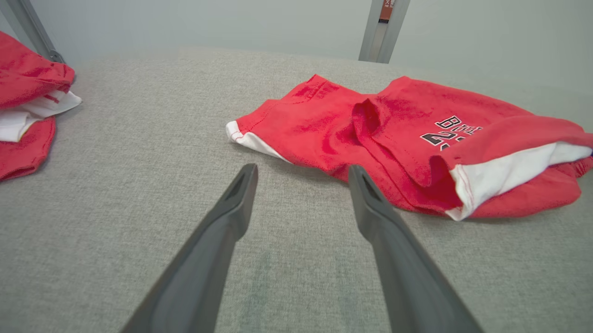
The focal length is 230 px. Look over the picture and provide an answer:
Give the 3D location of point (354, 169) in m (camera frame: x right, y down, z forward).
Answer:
(0.025, 0.004, 0.099)

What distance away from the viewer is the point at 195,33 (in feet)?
2.113

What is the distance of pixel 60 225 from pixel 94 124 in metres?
0.112

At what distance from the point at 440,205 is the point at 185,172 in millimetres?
197

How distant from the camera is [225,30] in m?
0.639

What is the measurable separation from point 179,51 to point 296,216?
36.0cm

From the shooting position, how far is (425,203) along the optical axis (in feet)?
0.551

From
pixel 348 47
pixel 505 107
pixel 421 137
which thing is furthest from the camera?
pixel 348 47

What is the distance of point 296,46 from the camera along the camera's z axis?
670 mm

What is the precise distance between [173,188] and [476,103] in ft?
0.991

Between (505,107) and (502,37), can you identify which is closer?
(505,107)

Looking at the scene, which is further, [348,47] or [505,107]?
[348,47]

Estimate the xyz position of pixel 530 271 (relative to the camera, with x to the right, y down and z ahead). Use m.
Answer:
(0.163, 0.078, 0.149)

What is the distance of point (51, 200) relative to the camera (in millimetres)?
159

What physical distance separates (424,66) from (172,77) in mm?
717

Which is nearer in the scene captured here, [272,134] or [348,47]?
[272,134]

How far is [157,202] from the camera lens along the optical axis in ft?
0.539

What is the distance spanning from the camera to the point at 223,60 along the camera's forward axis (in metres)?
0.345

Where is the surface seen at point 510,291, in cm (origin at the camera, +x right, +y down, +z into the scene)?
(14.0, 8.7, 14.0)

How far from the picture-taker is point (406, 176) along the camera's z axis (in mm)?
180

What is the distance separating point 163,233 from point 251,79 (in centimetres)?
21.6

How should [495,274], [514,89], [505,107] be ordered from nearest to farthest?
1. [495,274]
2. [505,107]
3. [514,89]

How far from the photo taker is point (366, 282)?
0.140 m
